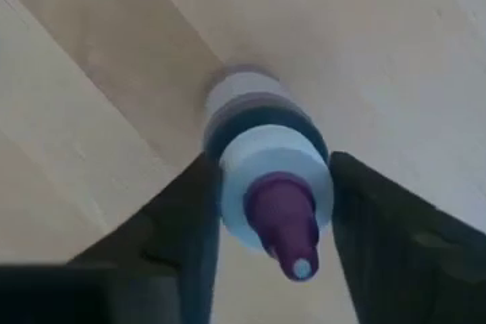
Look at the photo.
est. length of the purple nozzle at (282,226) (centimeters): 2.1
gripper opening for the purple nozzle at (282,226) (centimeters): 1.2
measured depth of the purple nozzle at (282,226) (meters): 0.083
